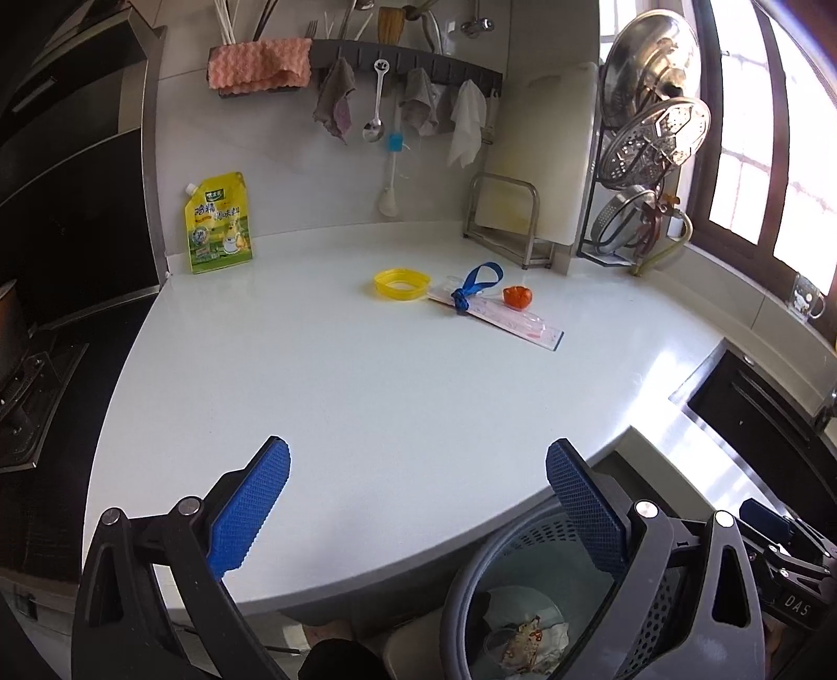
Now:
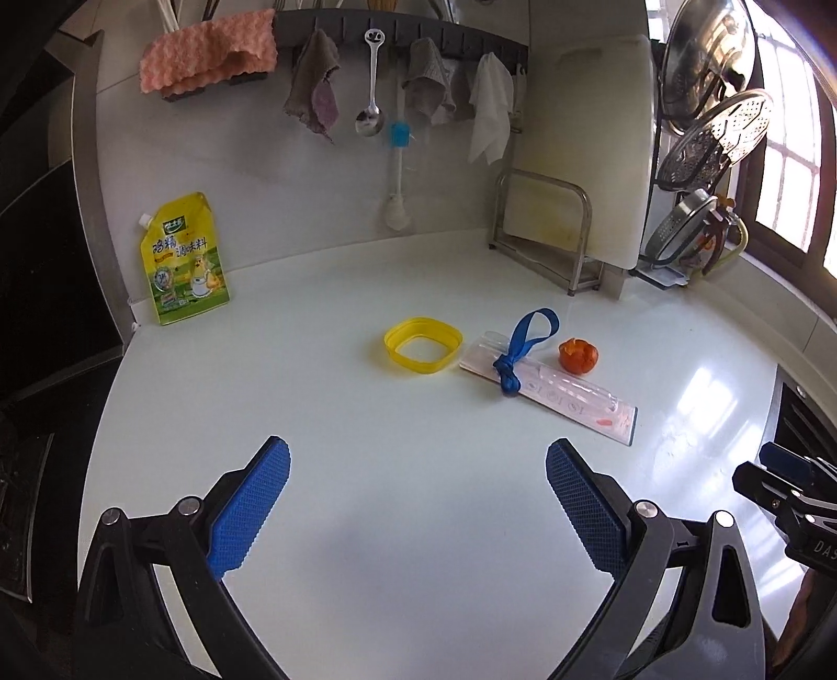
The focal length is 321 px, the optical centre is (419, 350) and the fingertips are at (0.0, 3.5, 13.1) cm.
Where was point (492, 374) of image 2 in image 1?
[450, 301]
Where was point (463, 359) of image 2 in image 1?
[430, 293]
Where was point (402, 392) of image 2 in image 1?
[384, 311]
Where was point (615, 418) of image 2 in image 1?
[542, 334]
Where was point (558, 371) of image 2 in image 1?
[502, 305]
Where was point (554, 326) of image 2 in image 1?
[499, 275]
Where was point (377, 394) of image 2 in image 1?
[366, 308]
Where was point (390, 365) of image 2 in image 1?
[376, 295]
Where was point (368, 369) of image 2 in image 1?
[359, 297]
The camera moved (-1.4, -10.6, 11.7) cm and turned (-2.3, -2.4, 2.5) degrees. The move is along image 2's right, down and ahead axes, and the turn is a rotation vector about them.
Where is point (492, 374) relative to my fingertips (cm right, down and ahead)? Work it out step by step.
In image 1: (450, 301)
Lens distortion: small
With the camera's turn undone = (450, 301) rotated by (2.3, 2.4, -2.5) degrees = (461, 286)
Shift in y = 286 - 374 = -88 px
Pixels from centre = 286 - 350 = -64 px
Depth = (focal length · move down - pixels from centre · move ahead) / shift = (321 · (-10.6) - (-64) · 11.7) / (-88) = (-3402.6 - (-748.8)) / (-88) = -2653.8 / (-88) = 30.2 cm
Right of the camera ≈ 7.0 cm
Down from the camera ≈ 2.3 cm
Offset = (right, down, depth) - fingertips = (7.0, 2.3, 30.2) - (0.0, 3.5, 13.1) = (7.0, -1.2, 17.1) cm
If I closed now, would that point be between the fingertips? no
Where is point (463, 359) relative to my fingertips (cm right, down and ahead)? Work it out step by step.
In image 1: (430, 293)
Lens distortion: small
With the camera's turn undone = (430, 293) rotated by (2.3, 2.4, -2.5) degrees = (441, 279)
Shift in y = 279 - 359 = -80 px
Pixels from centre = 279 - 350 = -71 px
Depth = (focal length · move down - pixels from centre · move ahead) / shift = (321 · (-10.6) - (-71) · 11.7) / (-80) = (-3402.6 - (-830.7)) / (-80) = -2571.9 / (-80) = 32.1 cm
Right of the camera = (x - centre x) · depth / focal length = (463 - 419) · 32.1 / 321 = 4.4 cm
Down from the camera = (y - centre y) · depth / focal length = (359 - 350) · 32.1 / 321 = 0.9 cm
Offset = (right, down, depth) - fingertips = (4.4, 0.9, 32.1) - (0.0, 3.5, 13.1) = (4.4, -2.6, 19.0) cm
If I closed now, would that point be between the fingertips? no
